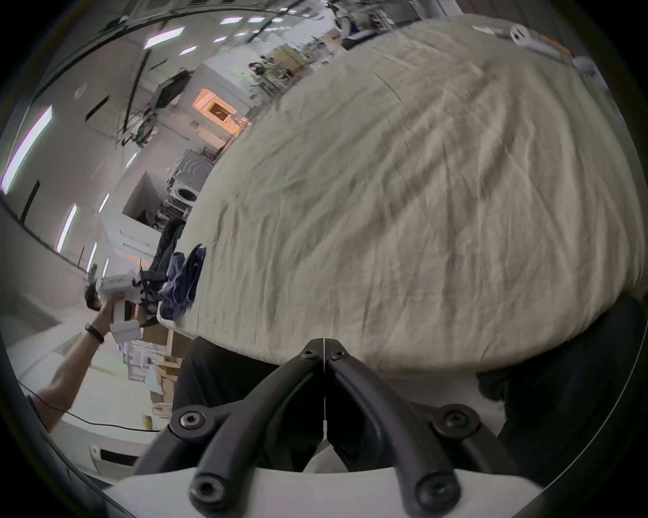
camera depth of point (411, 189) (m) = 0.138
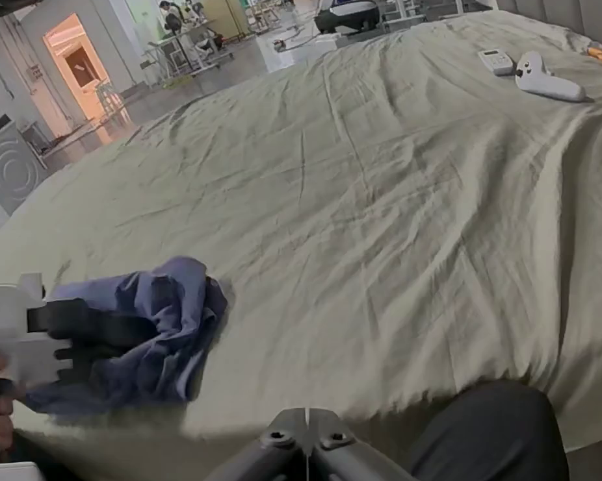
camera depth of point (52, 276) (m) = 0.550
